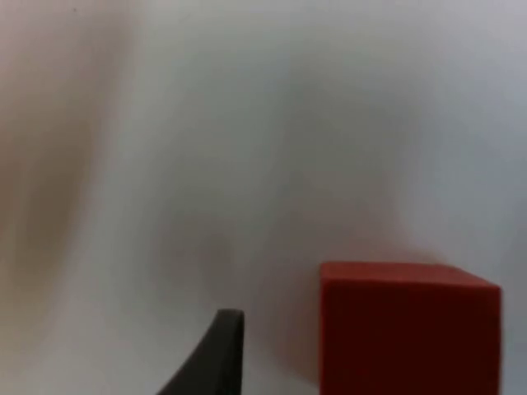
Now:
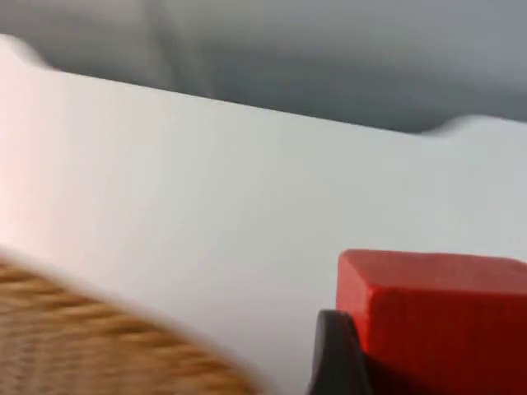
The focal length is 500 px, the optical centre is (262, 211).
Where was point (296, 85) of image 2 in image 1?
out of view
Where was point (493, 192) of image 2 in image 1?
out of view
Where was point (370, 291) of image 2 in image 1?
moved
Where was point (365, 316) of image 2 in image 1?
moved
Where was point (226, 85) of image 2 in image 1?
out of view
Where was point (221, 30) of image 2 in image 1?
out of view
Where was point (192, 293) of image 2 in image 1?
out of view
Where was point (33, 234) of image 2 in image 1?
out of view
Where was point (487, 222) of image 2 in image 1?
out of view
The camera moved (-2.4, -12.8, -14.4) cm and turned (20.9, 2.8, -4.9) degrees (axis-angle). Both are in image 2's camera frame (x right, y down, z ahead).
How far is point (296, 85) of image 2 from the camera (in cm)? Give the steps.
In image 1: out of view, so can't triangulate
Estimated depth ≈ 50.7 cm
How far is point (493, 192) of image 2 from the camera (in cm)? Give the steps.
In image 1: out of view, so can't triangulate
Estimated depth ≈ 40.8 cm
